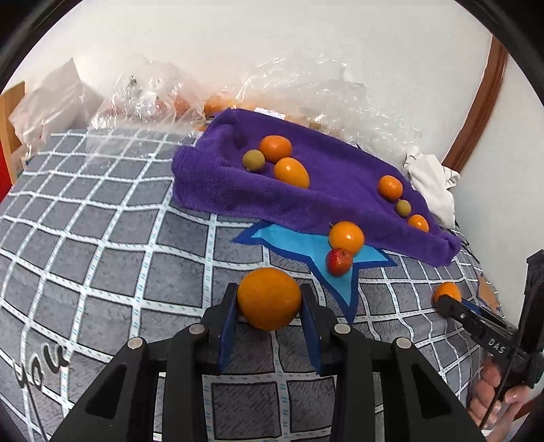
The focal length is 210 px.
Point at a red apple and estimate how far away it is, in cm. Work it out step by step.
Position in the image: (339, 260)
Opposite edges: (331, 275), (344, 249)
Size in pixels = √((344 - 331)² + (275 - 249)²) = 29 px
Actual size ≈ 2.3 cm
Distance = focal length × actual size / size in pixels = 210 × 2.3 / 29 = 16.7 cm
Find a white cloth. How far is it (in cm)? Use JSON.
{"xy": [429, 177], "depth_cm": 34.4}
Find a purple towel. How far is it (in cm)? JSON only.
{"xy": [212, 181], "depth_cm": 14.8}
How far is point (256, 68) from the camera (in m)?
0.308
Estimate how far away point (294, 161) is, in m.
0.210
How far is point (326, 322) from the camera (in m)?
0.081
